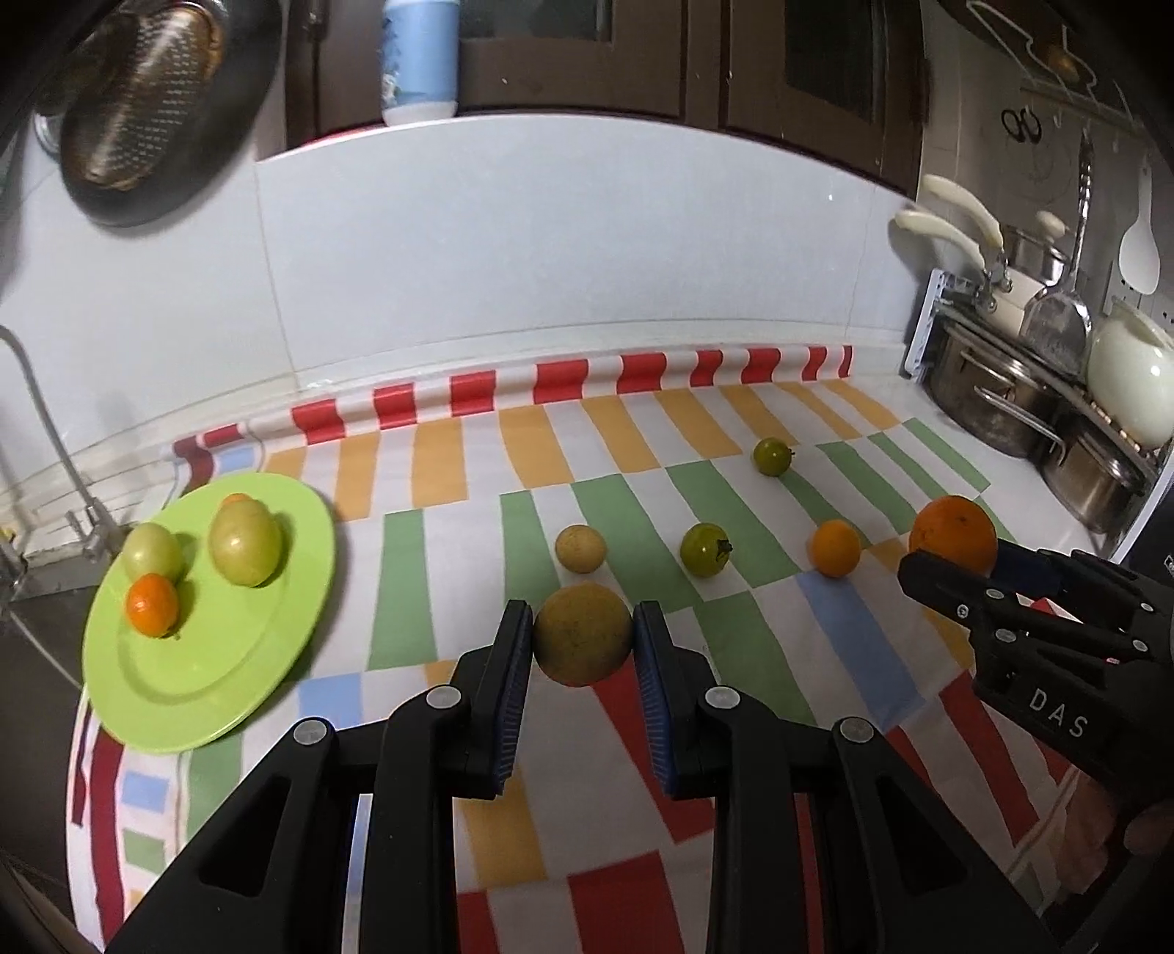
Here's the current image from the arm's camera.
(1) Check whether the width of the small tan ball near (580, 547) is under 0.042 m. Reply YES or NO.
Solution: YES
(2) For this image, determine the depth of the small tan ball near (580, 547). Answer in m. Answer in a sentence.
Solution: From where the picture was taken, the small tan ball near (580, 547) is about 0.24 m away.
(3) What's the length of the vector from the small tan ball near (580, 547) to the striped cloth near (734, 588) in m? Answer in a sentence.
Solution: The 3D distance between the small tan ball near (580, 547) and the striped cloth near (734, 588) comes to 0.09 m.
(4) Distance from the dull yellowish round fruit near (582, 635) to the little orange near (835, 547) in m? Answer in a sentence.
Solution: The estimated distance from the dull yellowish round fruit near (582, 635) to the little orange near (835, 547) is 0.19 m.
